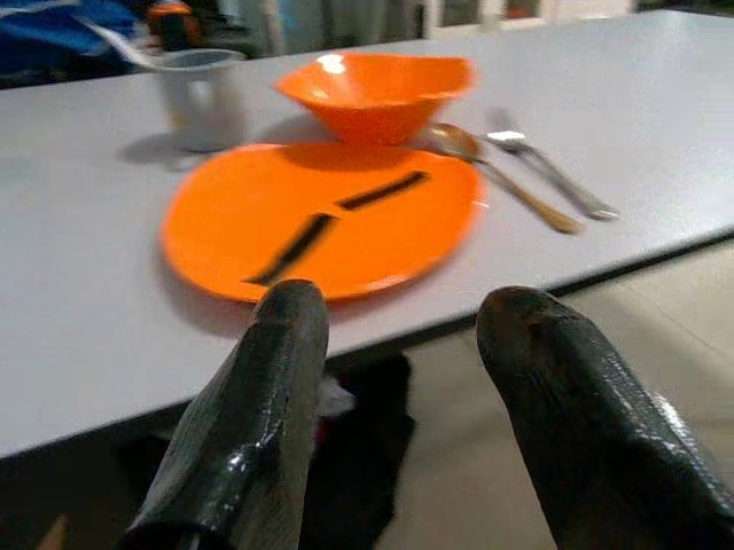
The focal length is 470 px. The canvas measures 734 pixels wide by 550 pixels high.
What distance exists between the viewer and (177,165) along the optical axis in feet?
1.381

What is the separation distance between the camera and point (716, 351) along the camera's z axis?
101.9 cm

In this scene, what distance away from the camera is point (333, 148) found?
0.414 m

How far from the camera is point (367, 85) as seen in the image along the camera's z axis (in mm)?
487

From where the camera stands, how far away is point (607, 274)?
0.929 ft

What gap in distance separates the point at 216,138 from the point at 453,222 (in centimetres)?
25.4

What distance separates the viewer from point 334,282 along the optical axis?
266 millimetres

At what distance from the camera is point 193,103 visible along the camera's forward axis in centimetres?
41.1

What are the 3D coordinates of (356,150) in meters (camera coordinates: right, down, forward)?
(-0.010, -0.105, 0.408)

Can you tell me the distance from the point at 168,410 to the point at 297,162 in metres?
0.246

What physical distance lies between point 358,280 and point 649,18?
0.949 m

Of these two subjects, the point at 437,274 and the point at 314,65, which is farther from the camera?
the point at 314,65

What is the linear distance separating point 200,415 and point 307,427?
2.0 cm

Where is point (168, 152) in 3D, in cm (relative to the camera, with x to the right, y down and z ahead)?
(-19.1, -11.4, 44.6)

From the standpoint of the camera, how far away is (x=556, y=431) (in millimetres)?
68

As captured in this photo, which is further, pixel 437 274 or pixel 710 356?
pixel 710 356

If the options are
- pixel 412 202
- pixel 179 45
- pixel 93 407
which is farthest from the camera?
pixel 179 45

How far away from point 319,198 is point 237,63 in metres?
0.173

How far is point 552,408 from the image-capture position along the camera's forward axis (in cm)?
6.9

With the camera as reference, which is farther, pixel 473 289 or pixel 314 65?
pixel 314 65

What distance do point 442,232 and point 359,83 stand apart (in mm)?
264

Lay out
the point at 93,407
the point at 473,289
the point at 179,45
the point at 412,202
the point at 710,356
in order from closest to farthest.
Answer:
the point at 93,407, the point at 473,289, the point at 412,202, the point at 179,45, the point at 710,356

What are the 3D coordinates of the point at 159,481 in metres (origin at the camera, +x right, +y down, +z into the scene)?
(-0.025, 0.025, 0.055)
